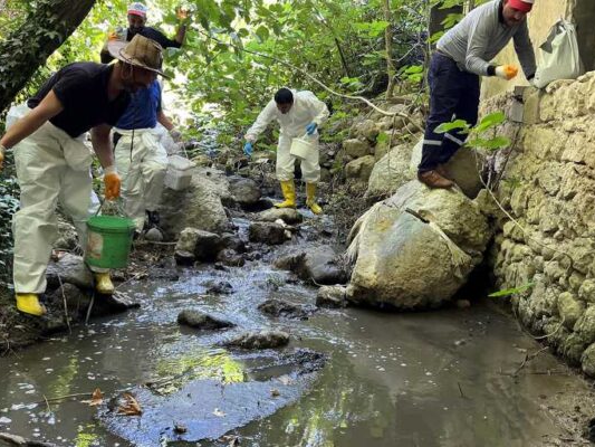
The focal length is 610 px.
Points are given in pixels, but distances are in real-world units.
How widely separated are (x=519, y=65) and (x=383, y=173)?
2.04 metres

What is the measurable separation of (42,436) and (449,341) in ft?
8.32

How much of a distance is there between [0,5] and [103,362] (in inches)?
310

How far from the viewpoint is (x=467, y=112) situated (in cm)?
513

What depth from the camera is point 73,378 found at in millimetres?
3124

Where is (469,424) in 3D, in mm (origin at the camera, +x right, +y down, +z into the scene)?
(805, 939, 2854)

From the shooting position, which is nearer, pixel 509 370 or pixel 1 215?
pixel 509 370

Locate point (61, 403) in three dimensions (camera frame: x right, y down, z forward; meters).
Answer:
(-1.10, 0.84, 2.82)

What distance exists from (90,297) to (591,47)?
12.8ft

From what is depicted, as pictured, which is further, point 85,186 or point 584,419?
point 85,186

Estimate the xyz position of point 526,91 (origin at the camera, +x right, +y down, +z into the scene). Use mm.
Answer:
(1780, -1030, 4751)

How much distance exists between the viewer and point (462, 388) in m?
3.25

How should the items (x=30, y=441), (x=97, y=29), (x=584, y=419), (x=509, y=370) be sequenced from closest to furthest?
(x=30, y=441), (x=584, y=419), (x=509, y=370), (x=97, y=29)

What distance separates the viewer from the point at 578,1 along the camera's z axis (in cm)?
423

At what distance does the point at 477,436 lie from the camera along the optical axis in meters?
2.74

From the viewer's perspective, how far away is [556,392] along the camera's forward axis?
3.21m

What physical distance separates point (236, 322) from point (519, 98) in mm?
2835

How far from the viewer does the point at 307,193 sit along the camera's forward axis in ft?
26.4

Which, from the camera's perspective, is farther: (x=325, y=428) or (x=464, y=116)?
(x=464, y=116)

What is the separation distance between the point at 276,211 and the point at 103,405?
4674 mm

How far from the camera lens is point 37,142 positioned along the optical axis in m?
3.67

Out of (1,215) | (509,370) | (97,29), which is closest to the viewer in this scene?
(509,370)

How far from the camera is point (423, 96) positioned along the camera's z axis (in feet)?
25.5
